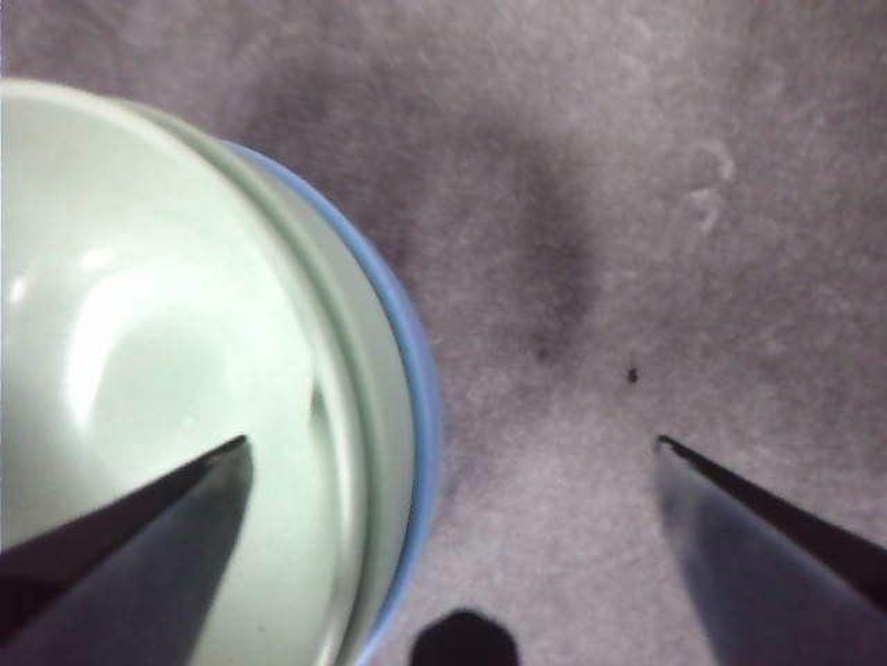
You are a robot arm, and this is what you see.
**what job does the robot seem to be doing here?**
stacking or unstacking bowls

**So is the top green bowl at <153, 318> left of the fingers, or right of them?**
Looks like left.

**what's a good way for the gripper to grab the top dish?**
pinch it by the rim

**In the image seen by the wrist camera, must the arm shift upward or downward to aim at the top green bowl at <153, 318>?**
Go up to aim at the top green bowl at <153, 318>.

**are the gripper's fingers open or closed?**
open

